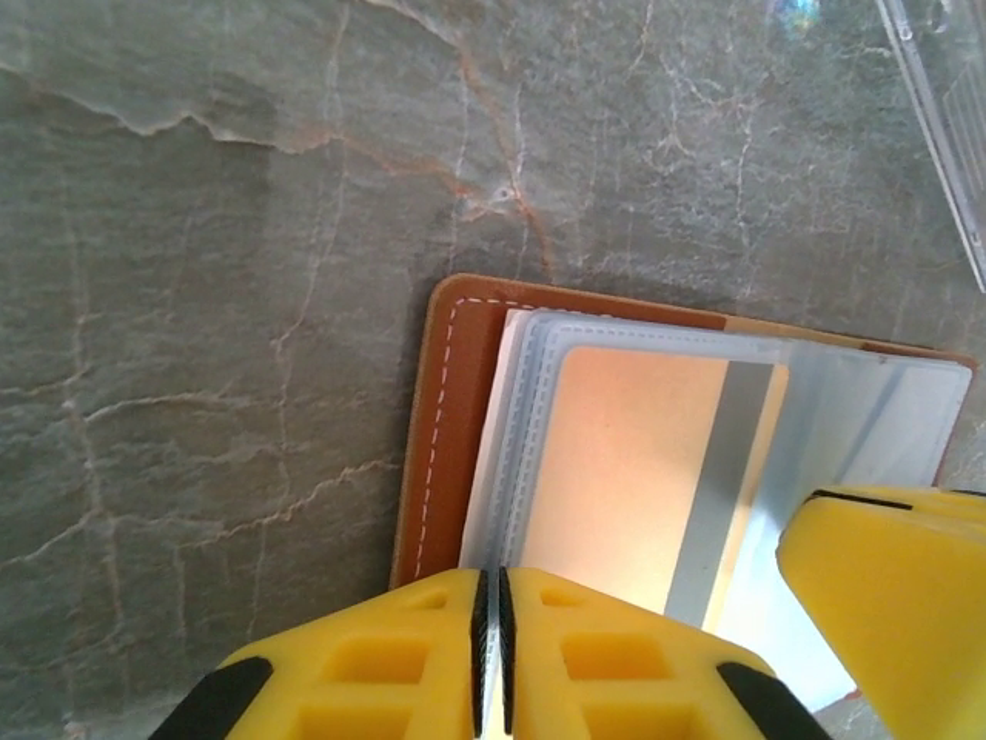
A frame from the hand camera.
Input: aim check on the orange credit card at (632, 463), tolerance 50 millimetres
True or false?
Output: True
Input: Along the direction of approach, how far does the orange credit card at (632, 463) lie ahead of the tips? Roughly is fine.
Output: 14 millimetres
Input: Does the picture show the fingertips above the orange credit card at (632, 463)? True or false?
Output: False
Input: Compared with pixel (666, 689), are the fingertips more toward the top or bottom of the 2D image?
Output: Top
